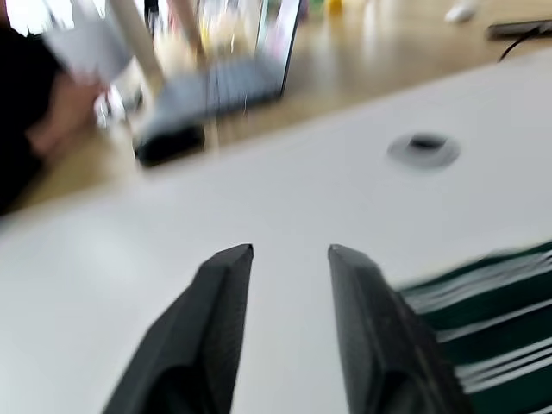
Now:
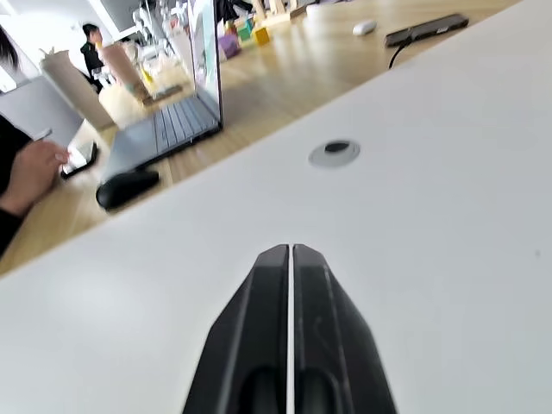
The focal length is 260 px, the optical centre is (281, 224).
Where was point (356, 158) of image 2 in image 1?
[454, 162]
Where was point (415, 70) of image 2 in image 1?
[526, 72]
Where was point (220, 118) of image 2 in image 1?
[282, 83]
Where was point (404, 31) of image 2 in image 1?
[510, 27]
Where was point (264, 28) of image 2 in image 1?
[339, 0]
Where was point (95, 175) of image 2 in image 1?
[134, 122]
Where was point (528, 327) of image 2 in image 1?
out of view
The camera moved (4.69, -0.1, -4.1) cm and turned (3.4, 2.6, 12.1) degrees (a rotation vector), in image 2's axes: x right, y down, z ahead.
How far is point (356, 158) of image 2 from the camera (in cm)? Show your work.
Same point in image 1: (454, 162)
Lens distortion: small
Corrected for the turn = (454, 162) rotated by (-3.4, -2.6, -12.1) degrees = (421, 147)
Shift in x = 421 − 356 = 65 px
Pixels from centre = 421 − 281 = 140 px
Depth = (focal length × move right − pixels from centre × move ahead) ÷ shift = (260 × 4.69 − 140 × (-4.1)) ÷ 65 = (1219.4 − (-574)) ÷ 65 = 1793.4 ÷ 65 = 27.6 cm
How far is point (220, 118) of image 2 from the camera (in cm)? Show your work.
Same point in image 1: (282, 83)
Lens distortion: small
Corrected for the turn = (282, 83) rotated by (-3.4, -2.6, -12.1) degrees = (243, 106)
Shift in x = 243 − 220 = 23 px
Pixels from centre = 243 − 281 = -38 px
Depth = (focal length × move right − pixels from centre × move ahead) ÷ shift = (260 × 4.69 − (-38) × (-4.1)) ÷ 23 = (1219.4 − 155.8) ÷ 23 = 1063.6 ÷ 23 = 46.2 cm
